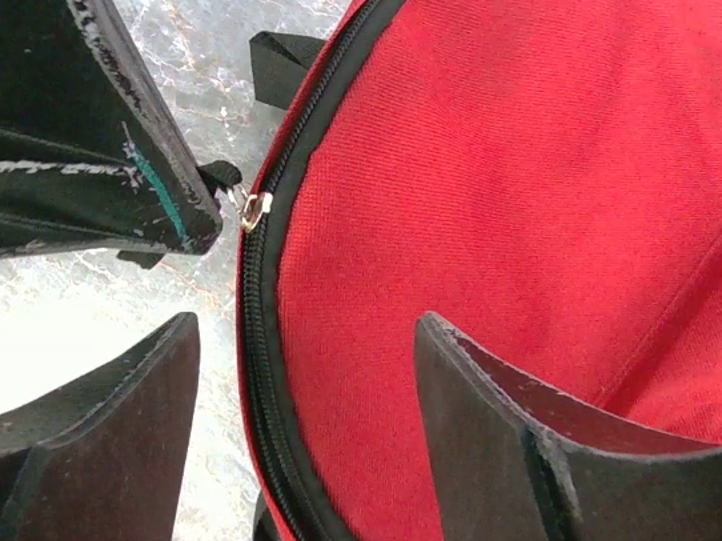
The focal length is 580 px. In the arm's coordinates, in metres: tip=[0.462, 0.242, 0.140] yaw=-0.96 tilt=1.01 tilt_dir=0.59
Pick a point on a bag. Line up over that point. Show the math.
Bag: at (572, 169)
Where the gripper would land: (305, 323)
Gap right in the picture ≈ 0.106 m
Gap up in the picture ≈ 0.060 m
Picture right, in the arm's axes = (cos(yaw), sin(yaw)) = (cos(-0.96), sin(-0.96)) = (0.574, -0.819)
Picture up, in the arm's axes = (-sin(yaw), cos(yaw)) = (0.819, 0.574)
Move = gap right × picture right + gap up × picture up = 0.106 × (0.574, -0.819) + 0.060 × (0.819, 0.574) = (0.110, -0.052) m
Target = tip + move = (0.462, 0.242) + (0.110, -0.052) = (0.572, 0.190) m
Length of the move = √(0.110² + (-0.052)²) = 0.122 m
Lined up already (within 0.02 m)? 0.122 ≥ 0.02, so no
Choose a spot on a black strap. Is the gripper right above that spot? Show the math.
Black strap: at (281, 75)
Where the gripper would land: (305, 323)
Gap right in the picture ≈ -0.010 m
Gap up in the picture ≈ 0.115 m
Picture right, in the arm's axes = (cos(yaw), sin(yaw)) = (cos(-0.96), sin(-0.96)) = (0.574, -0.819)
Picture up, in the arm's axes = (-sin(yaw), cos(yaw)) = (0.819, 0.574)
Move = gap right × picture right + gap up × picture up = -0.010 × (0.574, -0.819) + 0.115 × (0.819, 0.574) = (0.088, 0.074) m
Target = tip + move = (0.462, 0.242) + (0.088, 0.074) = (0.550, 0.316) m
Length of the move = √(0.088² + 0.074²) = 0.115 m
Lined up (within 0.02 m)? 0.115 ≥ 0.02, so no
